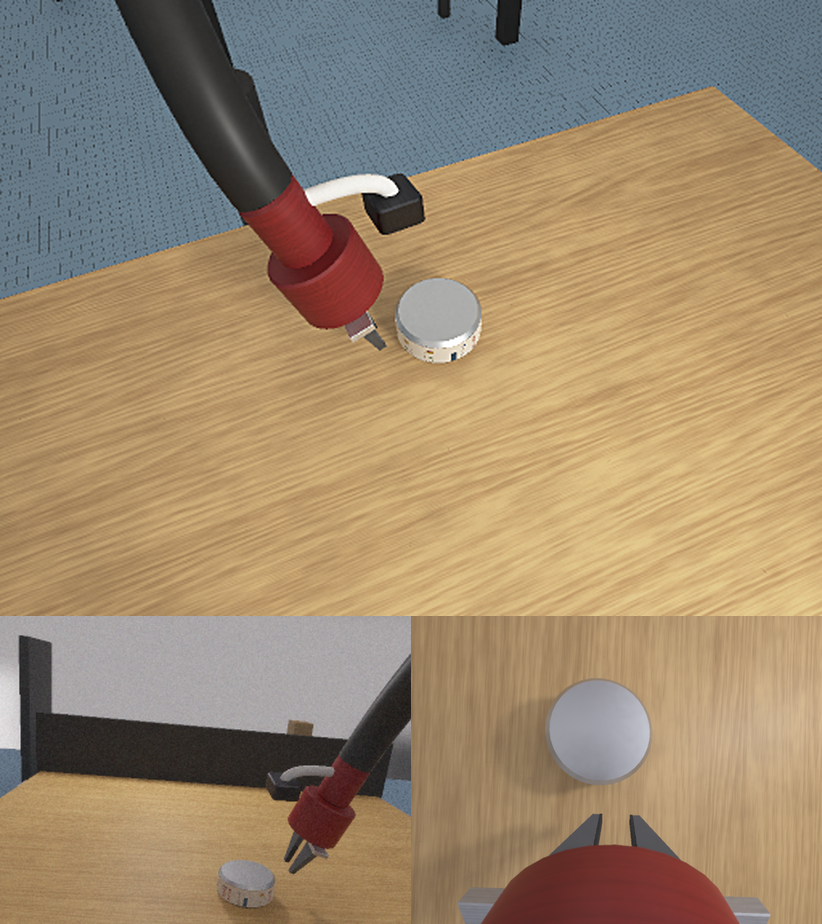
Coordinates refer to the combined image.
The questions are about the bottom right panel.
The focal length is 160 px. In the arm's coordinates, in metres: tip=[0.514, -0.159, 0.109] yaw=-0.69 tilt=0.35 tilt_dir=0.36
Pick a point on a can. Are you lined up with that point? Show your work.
Can: pixel (598, 731)
Going straight down, the gripper lands at: (608, 806)
Gap right in the picture ~ -0.013 m
Gap up in the picture ~ 0.064 m
Picture right, in the arm's axes = (cos(yaw), sin(yaw)) = (cos(-0.69), sin(-0.69)) = (0.771, -0.637)
Picture up, in the arm's axes = (-sin(yaw), cos(yaw)) = (0.637, 0.771)
Move = gap right * picture right + gap up * picture up = -0.013 * (0.771, -0.637) + 0.064 * (0.637, 0.771) = (0.031, 0.058) m
Goal = tip + move = (0.514, -0.159) + (0.031, 0.058) = (0.545, -0.101) m
Distance to move = sqrt(0.031**2 + 0.058**2) = 0.066 m
Lined up (within 0.02 m)? 0.066 >= 0.02, so no
